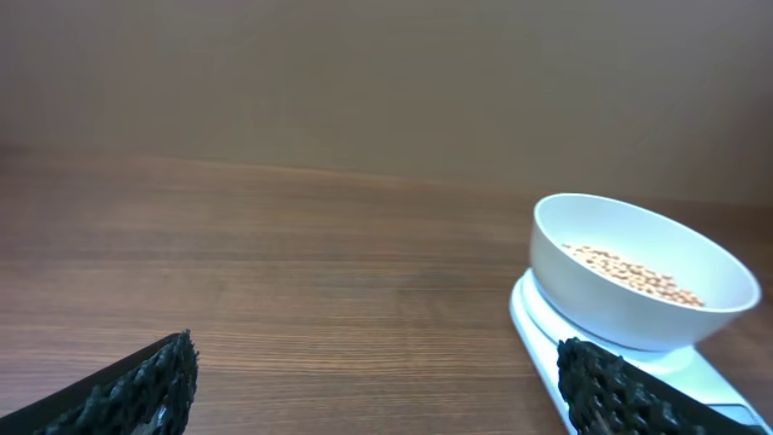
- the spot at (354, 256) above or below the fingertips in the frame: above
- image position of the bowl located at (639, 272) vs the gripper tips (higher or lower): higher
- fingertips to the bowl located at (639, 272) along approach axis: 0.244 m
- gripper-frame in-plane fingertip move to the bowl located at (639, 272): right: 0.242 m, then down: 0.139 m
